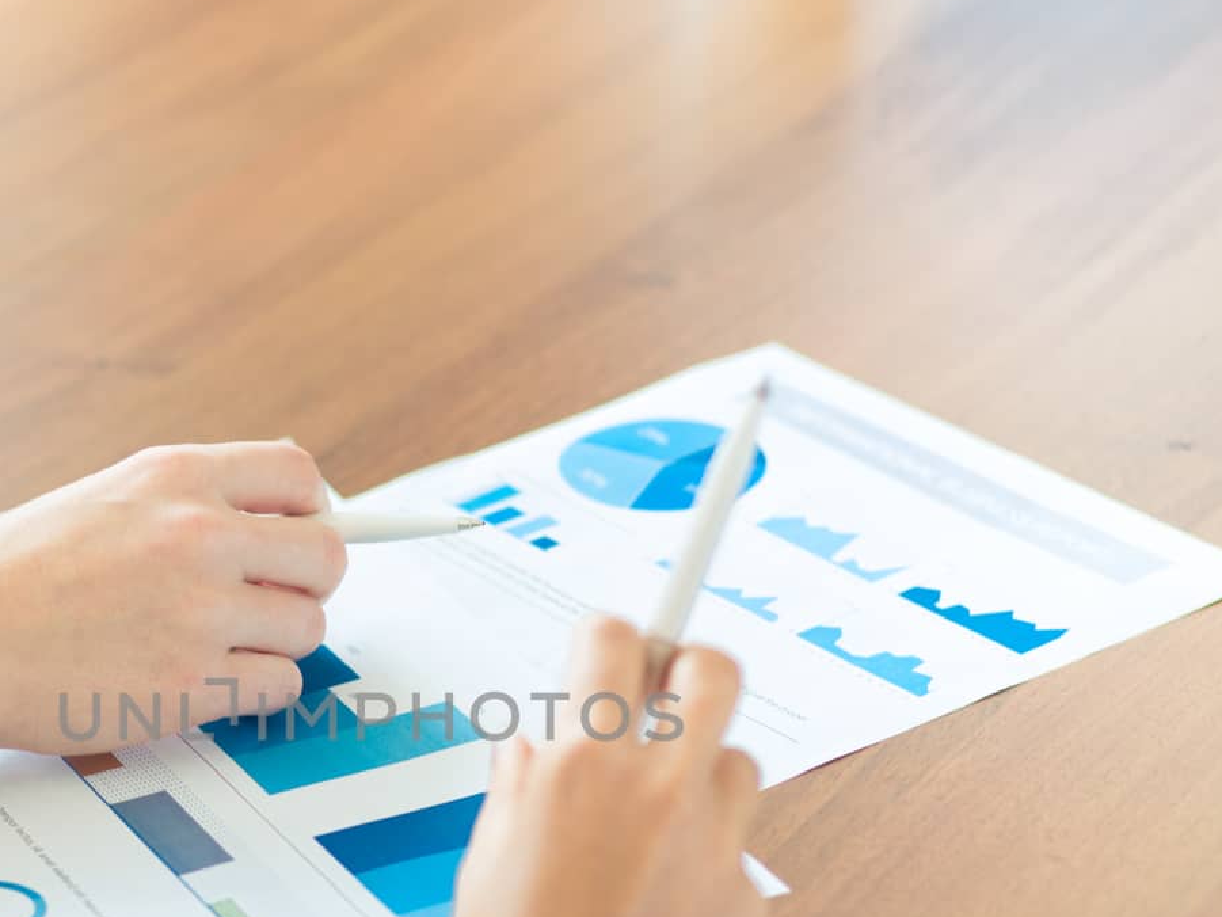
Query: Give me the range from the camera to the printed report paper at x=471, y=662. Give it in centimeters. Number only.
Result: 71.4
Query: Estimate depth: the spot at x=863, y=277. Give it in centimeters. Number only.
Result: 85.0
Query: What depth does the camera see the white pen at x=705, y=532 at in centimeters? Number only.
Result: 62.4
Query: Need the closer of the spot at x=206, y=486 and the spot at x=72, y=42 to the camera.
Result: spot at x=206, y=486
